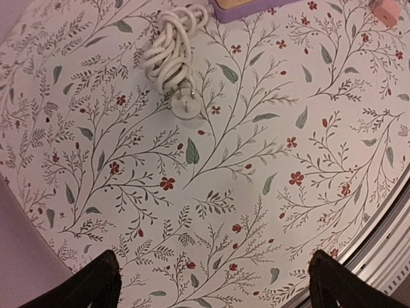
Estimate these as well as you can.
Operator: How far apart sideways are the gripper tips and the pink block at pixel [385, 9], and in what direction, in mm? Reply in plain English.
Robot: I need to move sideways to line up with the pink block at pixel [385, 9], and the move is 271mm to the right.
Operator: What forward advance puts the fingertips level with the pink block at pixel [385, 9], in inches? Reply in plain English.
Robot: The fingertips would draw level with the pink block at pixel [385, 9] after a forward move of 10.0in.
